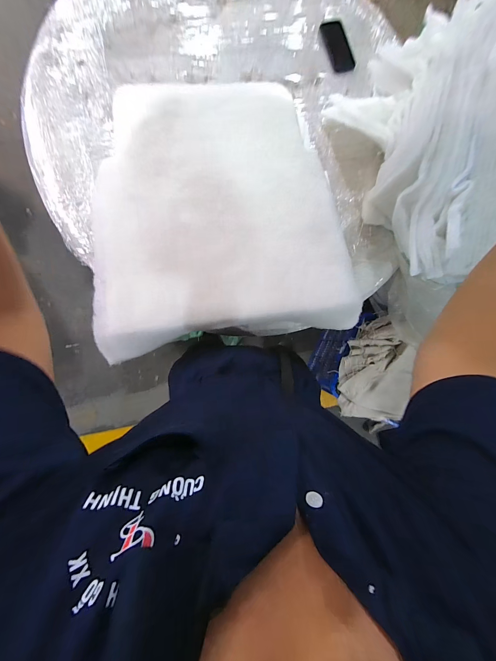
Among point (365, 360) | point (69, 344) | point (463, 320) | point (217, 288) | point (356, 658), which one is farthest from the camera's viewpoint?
point (69, 344)

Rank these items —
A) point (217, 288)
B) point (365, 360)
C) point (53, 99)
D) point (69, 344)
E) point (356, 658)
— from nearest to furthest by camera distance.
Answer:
point (356, 658)
point (217, 288)
point (53, 99)
point (365, 360)
point (69, 344)

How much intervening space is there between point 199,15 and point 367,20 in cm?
51.6

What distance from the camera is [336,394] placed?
1.154 m

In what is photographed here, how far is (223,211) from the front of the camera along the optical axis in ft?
1.779

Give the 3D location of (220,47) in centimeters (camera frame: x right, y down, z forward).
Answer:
(-7.6, -80.2, 70.9)

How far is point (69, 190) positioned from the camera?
0.670 meters

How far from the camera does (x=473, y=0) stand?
1.547ft

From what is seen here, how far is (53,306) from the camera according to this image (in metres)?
1.417

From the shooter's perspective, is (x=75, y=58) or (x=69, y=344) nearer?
(x=75, y=58)

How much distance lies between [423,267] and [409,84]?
402mm

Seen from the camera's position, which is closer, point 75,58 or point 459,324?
point 459,324

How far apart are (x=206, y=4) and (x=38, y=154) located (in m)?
0.629

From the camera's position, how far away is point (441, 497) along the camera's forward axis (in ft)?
0.662

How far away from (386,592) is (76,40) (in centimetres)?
116.9

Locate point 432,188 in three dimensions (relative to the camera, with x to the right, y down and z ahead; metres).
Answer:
(0.409, -0.317, 0.551)

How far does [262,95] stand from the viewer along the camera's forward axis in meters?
0.571

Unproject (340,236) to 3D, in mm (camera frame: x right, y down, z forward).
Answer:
(210, -214, 571)

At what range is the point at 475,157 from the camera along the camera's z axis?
1.637ft

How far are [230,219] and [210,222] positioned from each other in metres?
0.042

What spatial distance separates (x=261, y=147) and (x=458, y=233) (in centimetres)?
45.7

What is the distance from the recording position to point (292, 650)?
0.430ft

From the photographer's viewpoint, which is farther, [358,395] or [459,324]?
[358,395]
